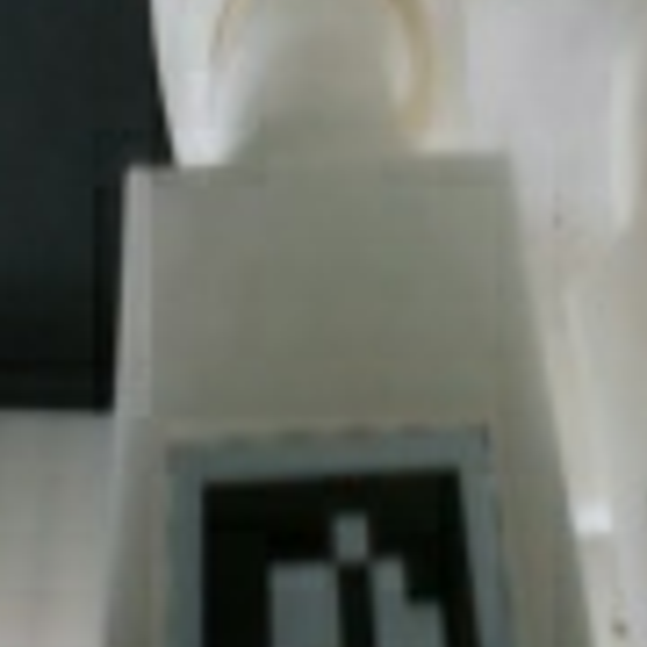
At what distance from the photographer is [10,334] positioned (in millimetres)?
184

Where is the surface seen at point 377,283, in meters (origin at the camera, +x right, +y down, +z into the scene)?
(0.004, -0.002, 0.088)

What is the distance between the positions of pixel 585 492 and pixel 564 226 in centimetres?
2.1

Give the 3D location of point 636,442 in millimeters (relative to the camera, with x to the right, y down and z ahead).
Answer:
(35, 8, 131)

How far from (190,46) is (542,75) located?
67mm

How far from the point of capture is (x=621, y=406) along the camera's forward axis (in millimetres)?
133

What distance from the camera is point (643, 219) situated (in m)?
0.135

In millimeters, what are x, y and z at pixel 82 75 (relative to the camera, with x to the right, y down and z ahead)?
(-35, -20, 165)

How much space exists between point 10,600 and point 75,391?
0.95 inches

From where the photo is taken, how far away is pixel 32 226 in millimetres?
175

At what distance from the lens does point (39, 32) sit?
6.35 inches

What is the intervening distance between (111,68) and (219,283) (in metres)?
0.082

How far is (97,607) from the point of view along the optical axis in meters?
0.176

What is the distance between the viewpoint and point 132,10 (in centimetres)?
16.0

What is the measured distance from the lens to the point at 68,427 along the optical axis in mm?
190

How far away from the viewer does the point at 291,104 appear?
9.7 centimetres
